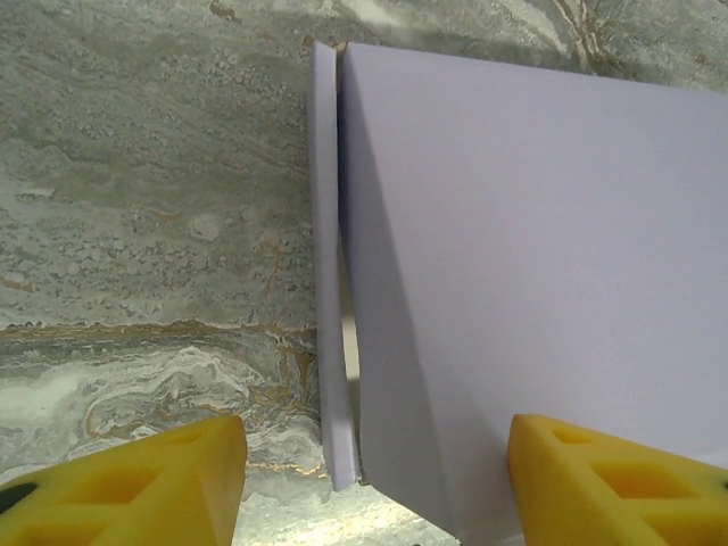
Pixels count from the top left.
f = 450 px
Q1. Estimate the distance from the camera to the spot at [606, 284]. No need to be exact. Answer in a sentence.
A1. From the lens, the spot at [606, 284] is about 13 cm away.

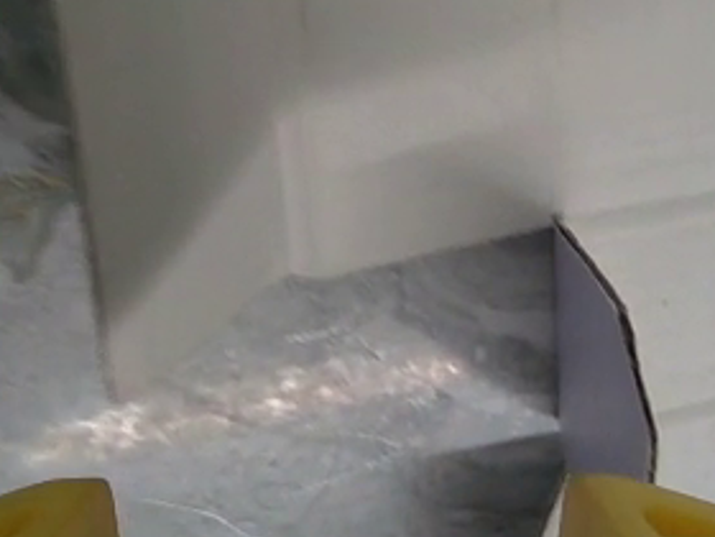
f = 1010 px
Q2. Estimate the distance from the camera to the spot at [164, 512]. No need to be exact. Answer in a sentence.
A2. From the lens, the spot at [164, 512] is about 16 cm away.

